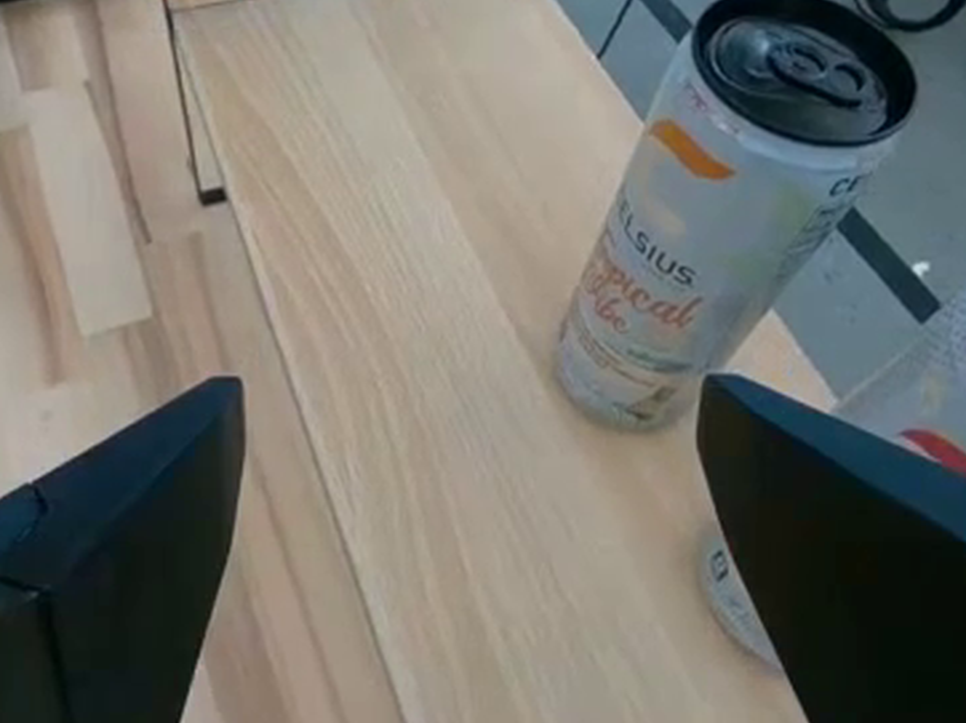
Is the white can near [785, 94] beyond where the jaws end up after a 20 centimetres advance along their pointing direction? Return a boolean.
False
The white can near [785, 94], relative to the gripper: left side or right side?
right
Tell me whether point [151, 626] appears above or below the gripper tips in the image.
Below
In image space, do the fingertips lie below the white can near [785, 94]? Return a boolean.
True
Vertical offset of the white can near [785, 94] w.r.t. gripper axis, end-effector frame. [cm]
2.0 up
